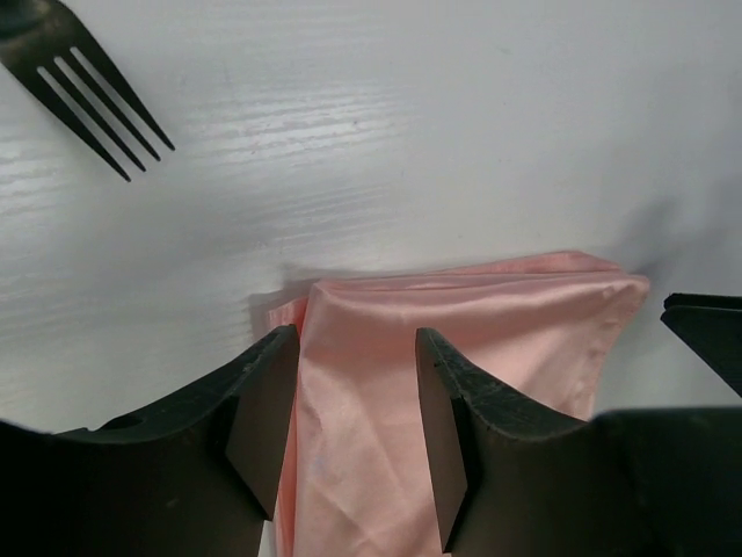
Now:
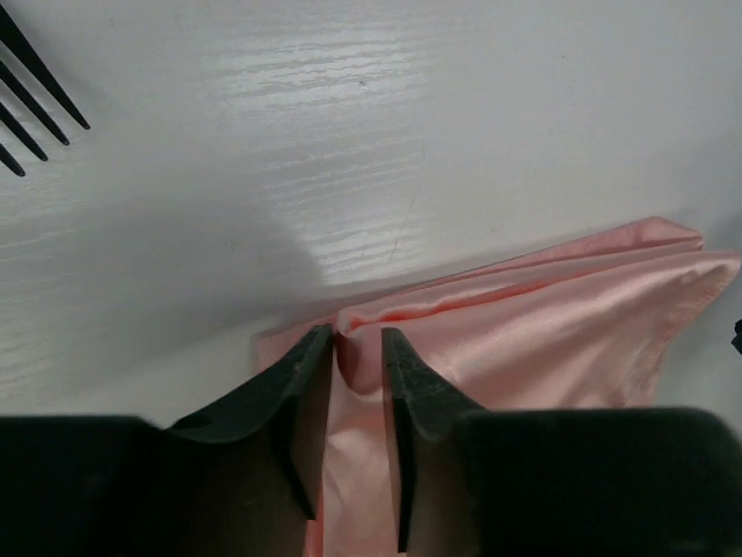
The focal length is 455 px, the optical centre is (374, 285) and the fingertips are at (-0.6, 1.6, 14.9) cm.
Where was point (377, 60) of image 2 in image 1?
[366, 107]
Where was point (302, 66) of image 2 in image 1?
[312, 111]
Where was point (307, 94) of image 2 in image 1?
[316, 130]
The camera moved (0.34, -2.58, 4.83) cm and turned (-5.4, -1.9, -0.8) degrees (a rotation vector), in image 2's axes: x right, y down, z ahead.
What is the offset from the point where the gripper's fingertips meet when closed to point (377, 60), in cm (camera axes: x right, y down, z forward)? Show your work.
In image 1: (366, 107)
Lens distortion: small
Without the rotation = (366, 107) rotated by (5.4, 1.9, 0.8) degrees = (384, 55)
Shift in x = 384 − 377 = 7 px, too small to triangulate
Depth by eye ≈ 14.9 cm
Right of the camera = (x − centre x) × depth ÷ focal length = (377 − 374) × 14.9 ÷ 455 = 0.1 cm
Down from the camera = (y − centre y) × depth ÷ focal length = (60 − 285) × 14.9 ÷ 455 = -7.4 cm
Offset = (right, down, depth) − fingertips = (0.1, -7.4, 14.9) − (-0.6, 1.6, 14.9) = (0.7, -9.0, 0.0) cm
Between the fingers? no
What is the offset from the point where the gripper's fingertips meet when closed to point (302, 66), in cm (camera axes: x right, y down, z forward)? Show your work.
In image 1: (312, 111)
Lens distortion: small
Without the rotation = (312, 111) rotated by (5.4, 1.9, 0.8) degrees = (328, 60)
Shift in x = 328 − 302 = 26 px
Pixels from centre = 328 − 374 = -46 px
Depth = (focal length × move right − pixels from centre × move ahead) ÷ shift = (455 × 0.34 − (-46) × 4.83) ÷ 26 = (154.7 − (-222.18)) ÷ 26 = 376.88 ÷ 26 = 14.5 cm
Right of the camera = (x − centre x) × depth ÷ focal length = (302 − 374) × 14.5 ÷ 455 = -2.3 cm
Down from the camera = (y − centre y) × depth ÷ focal length = (66 − 285) × 14.5 ÷ 455 = -7.0 cm
Offset = (right, down, depth) − fingertips = (-2.3, -7.0, 14.5) − (-0.6, 1.6, 14.9) = (-1.7, -8.6, -0.4) cm
Between the fingers? no
